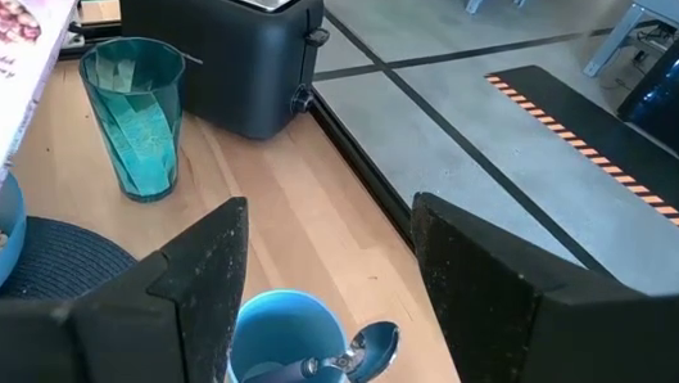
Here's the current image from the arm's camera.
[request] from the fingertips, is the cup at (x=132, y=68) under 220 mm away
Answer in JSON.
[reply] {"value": false}
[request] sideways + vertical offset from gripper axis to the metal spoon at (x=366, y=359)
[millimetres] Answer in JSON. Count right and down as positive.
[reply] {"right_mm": 36, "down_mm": 137}
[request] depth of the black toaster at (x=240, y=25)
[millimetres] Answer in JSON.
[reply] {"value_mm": 434}
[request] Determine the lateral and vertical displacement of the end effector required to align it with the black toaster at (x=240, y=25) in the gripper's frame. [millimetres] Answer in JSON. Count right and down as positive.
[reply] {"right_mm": -56, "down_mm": -23}
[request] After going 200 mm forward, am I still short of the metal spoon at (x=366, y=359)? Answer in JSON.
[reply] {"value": false}
